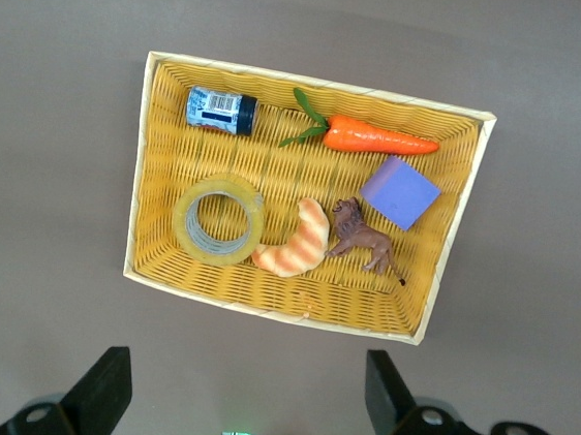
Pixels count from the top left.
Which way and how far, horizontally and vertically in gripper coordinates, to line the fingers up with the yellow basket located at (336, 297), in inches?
right by 3.6 in and down by 3.7 in
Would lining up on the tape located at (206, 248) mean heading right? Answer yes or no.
no
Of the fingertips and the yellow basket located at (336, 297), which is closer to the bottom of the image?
the fingertips
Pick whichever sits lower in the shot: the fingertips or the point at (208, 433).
the point at (208, 433)
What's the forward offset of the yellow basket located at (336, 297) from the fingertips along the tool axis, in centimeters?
36.2 cm
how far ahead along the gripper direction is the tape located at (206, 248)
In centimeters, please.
34.4 cm
